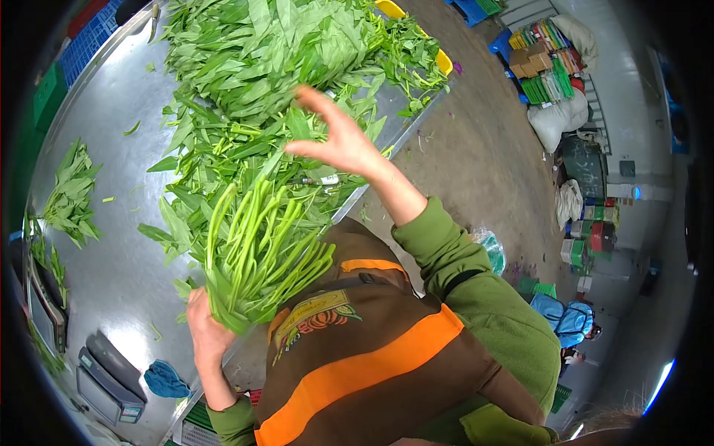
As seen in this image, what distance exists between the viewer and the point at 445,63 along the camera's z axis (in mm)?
993

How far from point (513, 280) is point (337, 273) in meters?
2.77

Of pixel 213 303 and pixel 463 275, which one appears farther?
pixel 463 275

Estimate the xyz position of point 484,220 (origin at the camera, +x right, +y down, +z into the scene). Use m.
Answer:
(1.223, 0.039, 1.909)

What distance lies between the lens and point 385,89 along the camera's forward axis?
0.63m

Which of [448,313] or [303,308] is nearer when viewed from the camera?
[448,313]

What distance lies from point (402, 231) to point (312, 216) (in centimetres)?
26.3

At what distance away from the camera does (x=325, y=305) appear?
9.58 inches

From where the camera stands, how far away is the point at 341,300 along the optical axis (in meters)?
0.24

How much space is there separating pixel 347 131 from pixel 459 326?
0.26 metres

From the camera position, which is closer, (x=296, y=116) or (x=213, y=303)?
(x=213, y=303)

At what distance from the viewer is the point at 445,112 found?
65.86 inches

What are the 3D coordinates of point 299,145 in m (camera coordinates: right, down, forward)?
(-0.075, -0.095, 0.292)

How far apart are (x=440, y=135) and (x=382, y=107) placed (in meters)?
1.23

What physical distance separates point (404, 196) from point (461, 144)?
1.77m

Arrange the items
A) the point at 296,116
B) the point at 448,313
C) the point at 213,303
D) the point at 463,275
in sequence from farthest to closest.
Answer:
the point at 296,116
the point at 463,275
the point at 213,303
the point at 448,313

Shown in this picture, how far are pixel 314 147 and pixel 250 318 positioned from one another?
254 mm

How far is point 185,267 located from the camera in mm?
452

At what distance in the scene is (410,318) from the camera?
0.686 ft

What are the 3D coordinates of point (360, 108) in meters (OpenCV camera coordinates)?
(0.014, -0.302, 0.591)

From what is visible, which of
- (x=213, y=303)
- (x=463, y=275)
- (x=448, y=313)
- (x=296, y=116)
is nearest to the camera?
(x=448, y=313)

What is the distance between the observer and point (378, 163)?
29.4cm

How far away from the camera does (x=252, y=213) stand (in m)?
0.27
